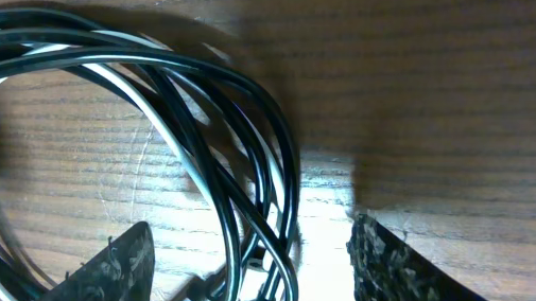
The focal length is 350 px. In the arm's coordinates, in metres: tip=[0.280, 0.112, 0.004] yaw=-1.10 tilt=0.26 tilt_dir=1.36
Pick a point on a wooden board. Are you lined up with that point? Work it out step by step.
Wooden board: pixel (409, 41)
Going straight down, the gripper lands at: (249, 240)
Gap right in the picture ~ 0.039 m
Gap up in the picture ~ 0.057 m
Picture right, in the arm's axes = (cos(yaw), sin(yaw)) = (cos(-1.10), sin(-1.10)) = (0.454, -0.891)
Picture up, in the arm's axes = (-sin(yaw), cos(yaw)) = (0.891, 0.454)
Move = gap right * picture right + gap up * picture up = 0.039 * (0.454, -0.891) + 0.057 * (0.891, 0.454) = (0.068, -0.009) m
Target = tip + move = (0.280, 0.112) + (0.068, -0.009) = (0.348, 0.103) m
Length of the move = sqrt(0.068**2 + (-0.009)**2) = 0.069 m
Lined up (within 0.02 m)? 0.069 >= 0.02, so no
